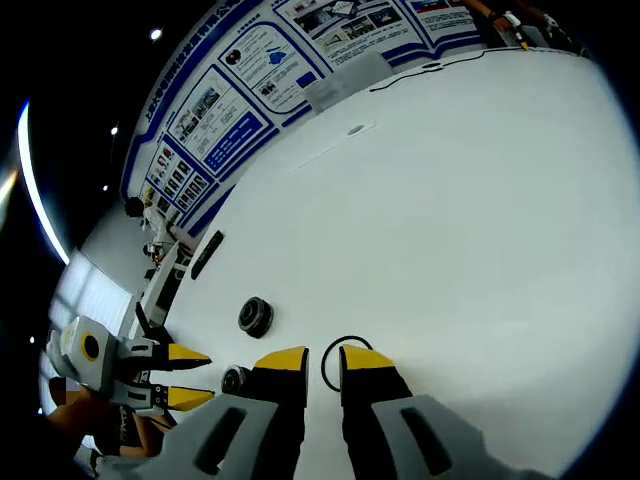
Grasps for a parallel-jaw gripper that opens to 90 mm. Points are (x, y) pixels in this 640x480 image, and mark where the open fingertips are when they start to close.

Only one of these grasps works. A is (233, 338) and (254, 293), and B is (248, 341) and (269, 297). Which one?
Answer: B

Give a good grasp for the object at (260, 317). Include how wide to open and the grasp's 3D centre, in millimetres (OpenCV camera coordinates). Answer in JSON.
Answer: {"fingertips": [[246, 344], [270, 294]], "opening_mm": 65, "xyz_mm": [-74, 81, 222]}

